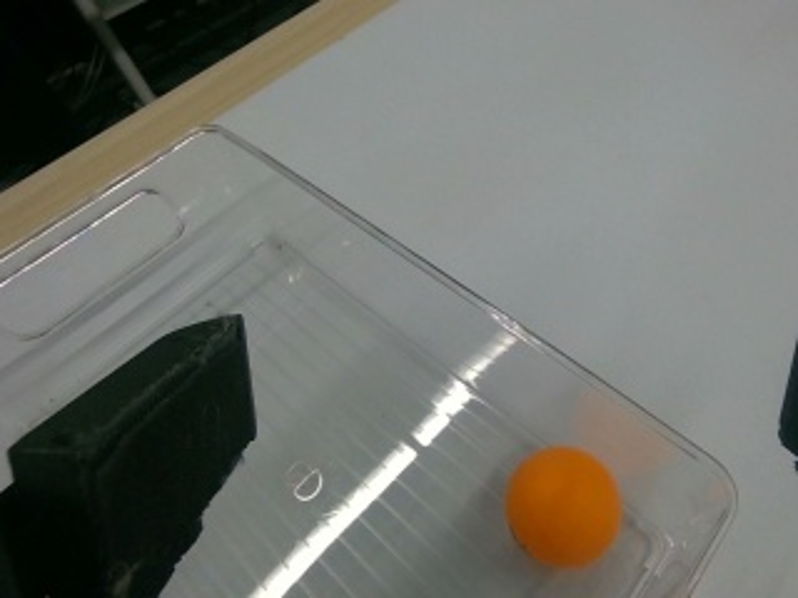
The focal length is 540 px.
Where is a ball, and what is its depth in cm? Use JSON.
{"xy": [564, 507], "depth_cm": 18.0}
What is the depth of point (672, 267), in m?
0.28
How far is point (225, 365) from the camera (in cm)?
7.7
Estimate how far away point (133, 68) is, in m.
1.44
